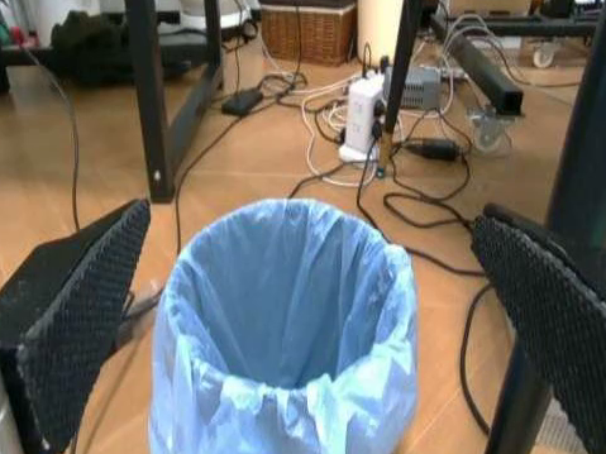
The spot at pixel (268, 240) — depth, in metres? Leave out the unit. 0.477
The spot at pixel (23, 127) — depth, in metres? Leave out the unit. 1.323
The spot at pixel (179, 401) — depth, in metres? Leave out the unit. 0.316
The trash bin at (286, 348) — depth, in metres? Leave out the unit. 0.531
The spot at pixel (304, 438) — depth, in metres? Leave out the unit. 0.289
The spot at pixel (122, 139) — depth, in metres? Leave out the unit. 1.259
